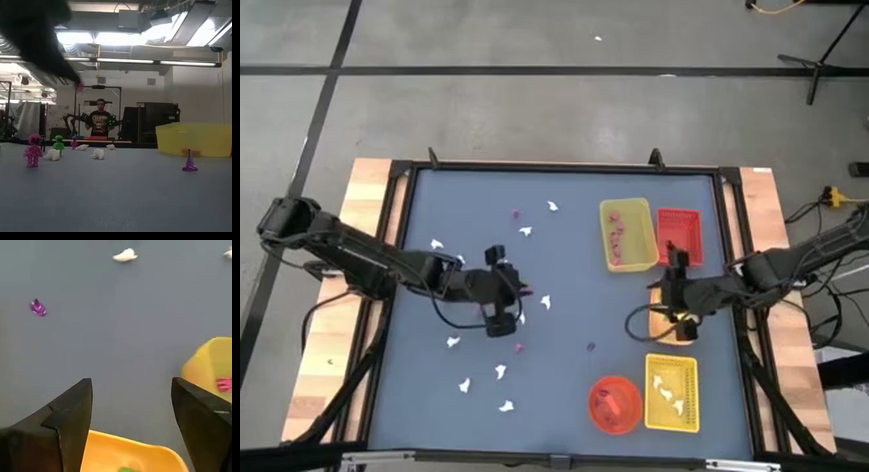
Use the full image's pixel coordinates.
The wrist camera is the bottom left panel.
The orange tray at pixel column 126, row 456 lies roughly 0.140 m from the fingertips.
